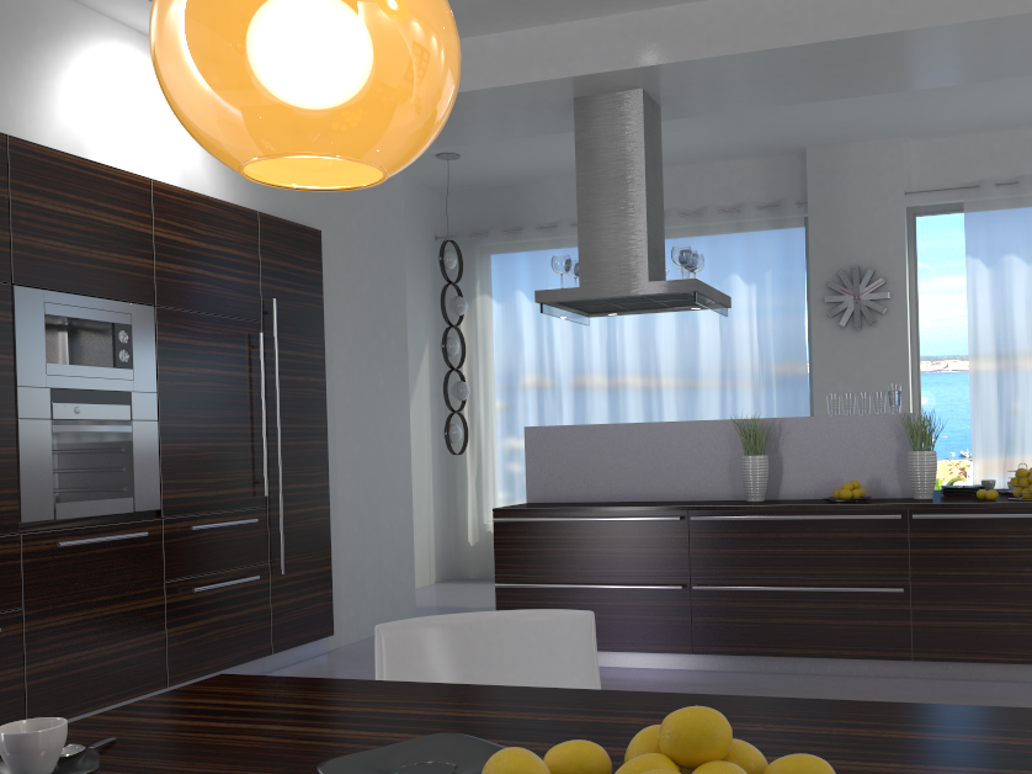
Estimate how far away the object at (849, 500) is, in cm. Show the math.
Endpoints: (823, 501), (870, 499)
Actual size: about 23.9 cm
Apparent size = sqrt((870 - 823)^2 + (501 - 499)^2) = 47 px
Focal length: about 1090 px
Distance = focal length * actual size / apparent size = 1090 * 23.9 / 47 = 554.3 cm
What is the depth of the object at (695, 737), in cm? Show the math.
Endpoints: (658, 737), (732, 737)
Actual size: about 8.2 cm
Apparent size = 732 - 658 = 74 px
Distance = focal length * actual size / apparent size = 1090 * 8.2 / 74 = 120.8 cm
